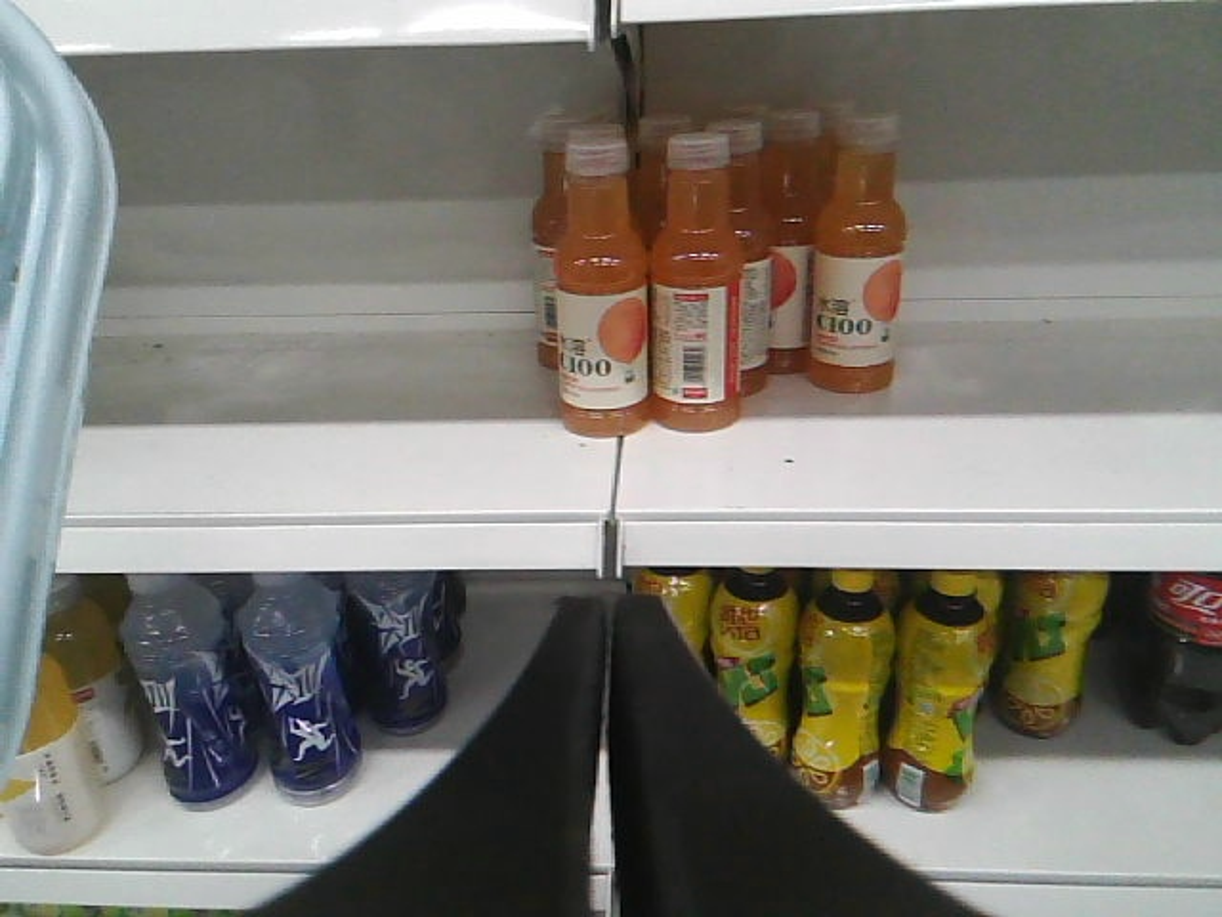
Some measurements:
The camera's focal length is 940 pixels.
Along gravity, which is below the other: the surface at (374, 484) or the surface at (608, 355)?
The surface at (374, 484).

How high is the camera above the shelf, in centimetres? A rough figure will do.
Approx. 30 centimetres.

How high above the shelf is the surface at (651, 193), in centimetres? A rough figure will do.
Approx. 16 centimetres.

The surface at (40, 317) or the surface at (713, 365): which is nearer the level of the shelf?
The surface at (713, 365).

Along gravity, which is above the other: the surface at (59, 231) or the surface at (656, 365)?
The surface at (59, 231).

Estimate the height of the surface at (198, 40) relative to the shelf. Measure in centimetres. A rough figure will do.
Approx. 27 centimetres.

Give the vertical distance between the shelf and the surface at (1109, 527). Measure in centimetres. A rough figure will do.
Approx. 0 centimetres.

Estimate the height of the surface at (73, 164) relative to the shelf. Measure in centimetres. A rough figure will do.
Approx. 26 centimetres.

